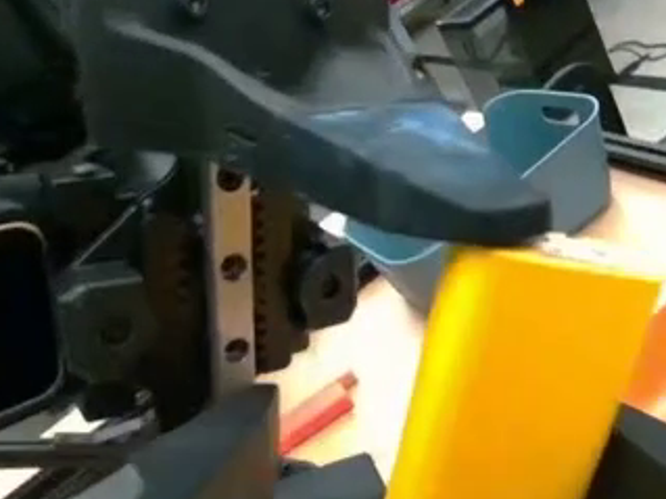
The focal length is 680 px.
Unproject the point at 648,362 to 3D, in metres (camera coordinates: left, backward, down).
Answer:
(-0.168, -0.348, 0.060)

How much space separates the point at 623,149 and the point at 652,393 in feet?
0.834

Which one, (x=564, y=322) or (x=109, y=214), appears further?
(x=109, y=214)

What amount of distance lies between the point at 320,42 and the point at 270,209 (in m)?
0.043

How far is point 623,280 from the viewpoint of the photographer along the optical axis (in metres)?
0.073

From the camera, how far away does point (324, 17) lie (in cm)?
12.8

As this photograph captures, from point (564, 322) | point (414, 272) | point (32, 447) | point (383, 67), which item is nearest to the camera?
point (564, 322)

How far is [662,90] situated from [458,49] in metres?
0.728

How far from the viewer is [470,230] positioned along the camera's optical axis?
7.3cm

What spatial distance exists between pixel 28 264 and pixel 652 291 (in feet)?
0.408

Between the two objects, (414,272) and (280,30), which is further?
(414,272)

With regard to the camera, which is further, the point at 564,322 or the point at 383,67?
the point at 383,67

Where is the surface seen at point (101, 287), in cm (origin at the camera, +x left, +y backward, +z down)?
(4.8, -14.3, 0.8)

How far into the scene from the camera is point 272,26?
0.126 m

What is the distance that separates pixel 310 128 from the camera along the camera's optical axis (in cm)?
8.9

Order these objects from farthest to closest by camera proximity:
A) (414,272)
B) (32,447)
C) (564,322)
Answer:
(32,447), (414,272), (564,322)

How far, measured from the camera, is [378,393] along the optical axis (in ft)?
1.644

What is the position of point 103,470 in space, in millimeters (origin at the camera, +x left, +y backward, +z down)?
(207, -605, 200)

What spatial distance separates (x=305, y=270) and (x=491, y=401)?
0.092 meters

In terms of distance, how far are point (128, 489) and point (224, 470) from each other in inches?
0.42

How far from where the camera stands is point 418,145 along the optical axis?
0.286ft

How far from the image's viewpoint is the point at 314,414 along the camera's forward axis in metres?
0.505

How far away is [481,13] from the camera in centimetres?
235.7
